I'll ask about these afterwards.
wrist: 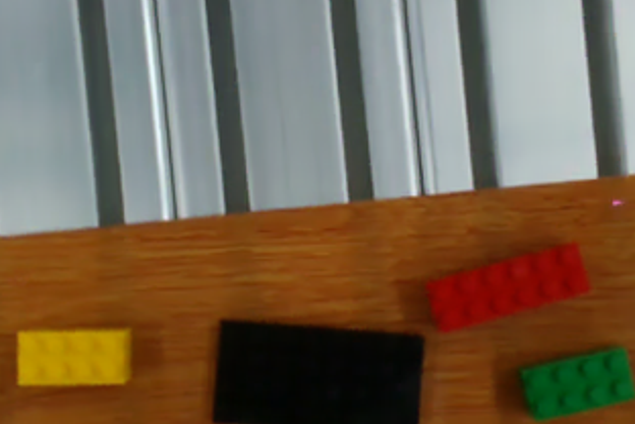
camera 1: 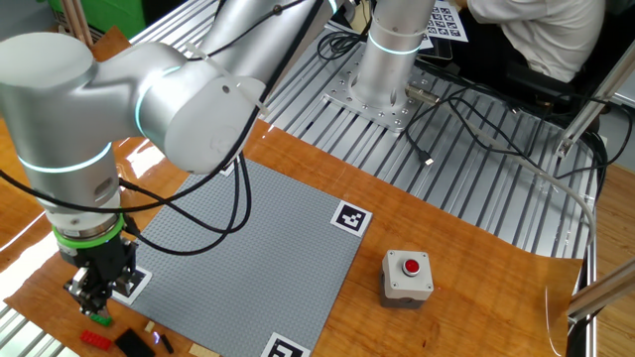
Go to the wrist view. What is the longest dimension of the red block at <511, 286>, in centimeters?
~5 cm

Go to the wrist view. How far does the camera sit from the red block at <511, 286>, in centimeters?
~28 cm

